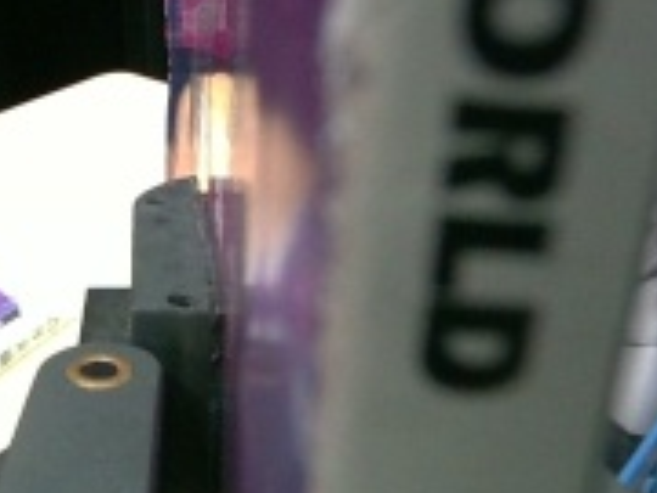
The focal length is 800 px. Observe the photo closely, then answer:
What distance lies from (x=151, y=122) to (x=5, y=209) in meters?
0.176

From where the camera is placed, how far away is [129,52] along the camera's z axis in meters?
1.773

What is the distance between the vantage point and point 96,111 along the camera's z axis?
0.682 meters

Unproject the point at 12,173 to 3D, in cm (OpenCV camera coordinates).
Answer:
(-24.1, -5.5, 57.6)

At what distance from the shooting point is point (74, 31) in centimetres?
171.7

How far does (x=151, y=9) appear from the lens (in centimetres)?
167.4

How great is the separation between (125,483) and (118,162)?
1.851 ft

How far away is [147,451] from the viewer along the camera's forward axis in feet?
0.209

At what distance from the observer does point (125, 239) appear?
50.2 centimetres

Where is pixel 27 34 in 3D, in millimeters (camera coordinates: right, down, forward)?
(-666, -473, 1658)

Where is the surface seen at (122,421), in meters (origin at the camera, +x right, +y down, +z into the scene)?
(-0.017, 0.015, 0.066)

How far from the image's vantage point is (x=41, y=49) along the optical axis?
169.9 cm

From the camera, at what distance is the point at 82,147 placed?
618 mm

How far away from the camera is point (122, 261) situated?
18.88 inches
